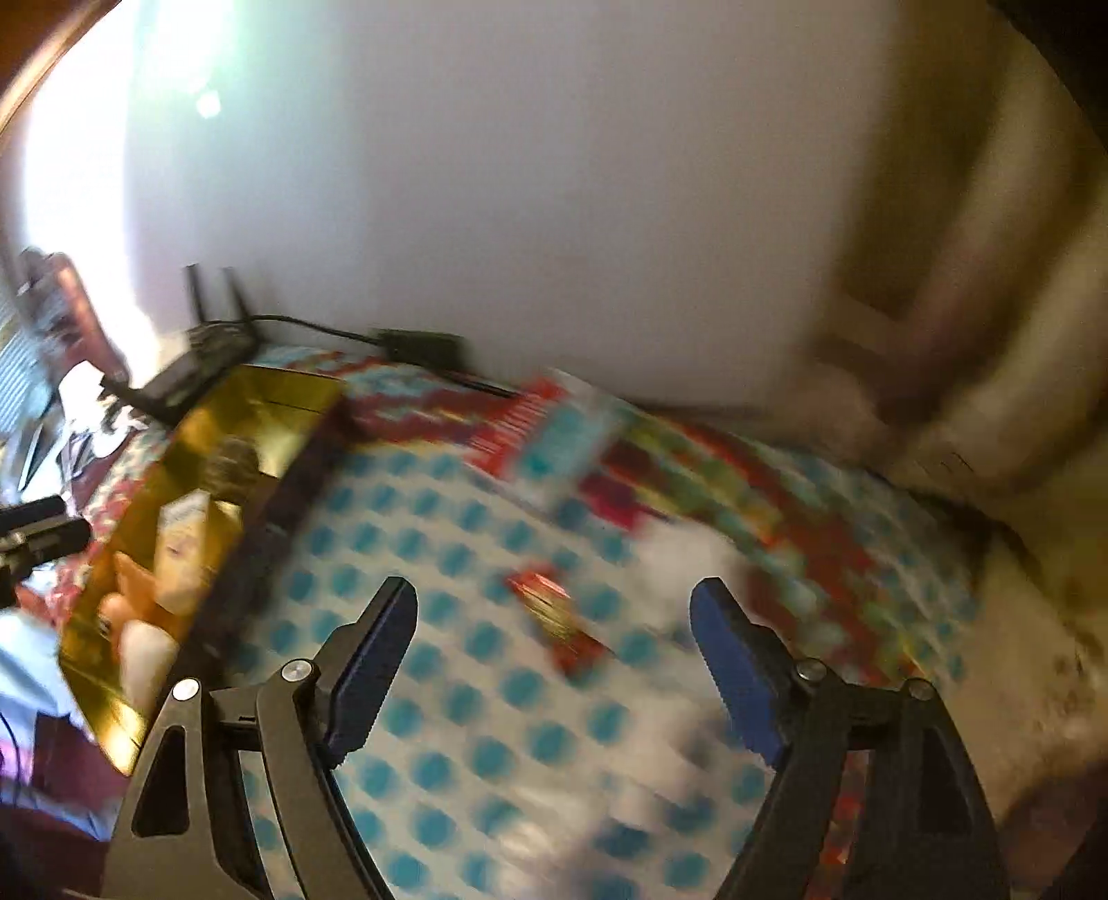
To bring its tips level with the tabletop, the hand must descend 10.9 cm.
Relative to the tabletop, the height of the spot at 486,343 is 2.5 cm.
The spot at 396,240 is 12.1 cm above the tabletop.
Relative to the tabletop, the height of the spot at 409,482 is 0.0 cm.
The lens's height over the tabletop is 23.4 cm.
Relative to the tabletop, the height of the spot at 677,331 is 7.0 cm.
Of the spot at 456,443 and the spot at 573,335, the spot at 456,443 is lower.
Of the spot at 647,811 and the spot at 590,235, the spot at 647,811 is lower.
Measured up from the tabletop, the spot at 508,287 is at 8.2 cm.
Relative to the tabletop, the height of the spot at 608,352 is 3.9 cm.
